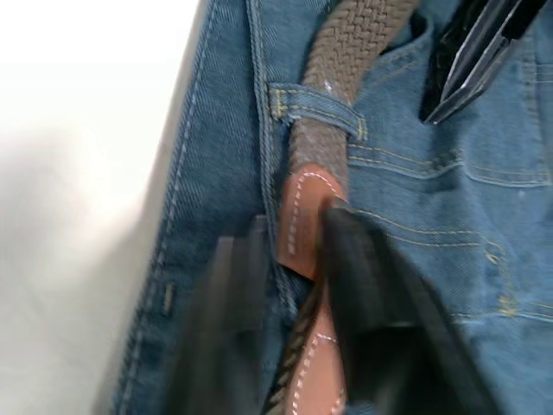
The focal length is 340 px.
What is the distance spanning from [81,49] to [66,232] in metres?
0.056

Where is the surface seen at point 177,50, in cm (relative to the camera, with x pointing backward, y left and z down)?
(-11.6, 3.4, -5.3)

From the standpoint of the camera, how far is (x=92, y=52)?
0.344ft

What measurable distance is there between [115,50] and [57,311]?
8.0 cm

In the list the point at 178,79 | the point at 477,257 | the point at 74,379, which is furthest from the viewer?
the point at 477,257

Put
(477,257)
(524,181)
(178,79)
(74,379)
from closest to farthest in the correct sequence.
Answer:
(74,379), (178,79), (477,257), (524,181)

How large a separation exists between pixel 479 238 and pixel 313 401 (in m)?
0.099

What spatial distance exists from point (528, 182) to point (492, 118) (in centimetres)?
4.3

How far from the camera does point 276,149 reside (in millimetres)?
115

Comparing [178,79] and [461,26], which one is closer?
[178,79]

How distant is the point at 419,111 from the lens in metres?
0.167

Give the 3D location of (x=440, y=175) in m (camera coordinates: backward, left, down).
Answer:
(-0.158, -0.076, -0.014)

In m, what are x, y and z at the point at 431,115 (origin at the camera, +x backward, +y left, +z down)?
(-0.167, -0.076, -0.044)

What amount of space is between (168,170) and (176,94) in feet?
0.091

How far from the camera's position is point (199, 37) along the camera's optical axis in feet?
0.394

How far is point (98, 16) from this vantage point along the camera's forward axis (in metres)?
0.107

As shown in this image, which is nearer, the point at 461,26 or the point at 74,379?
the point at 74,379

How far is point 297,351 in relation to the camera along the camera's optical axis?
3.70 inches

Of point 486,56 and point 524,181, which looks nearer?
point 486,56

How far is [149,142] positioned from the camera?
10.7cm

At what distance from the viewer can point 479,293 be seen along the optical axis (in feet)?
0.463

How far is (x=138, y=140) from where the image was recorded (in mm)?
106

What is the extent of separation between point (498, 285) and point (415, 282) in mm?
116
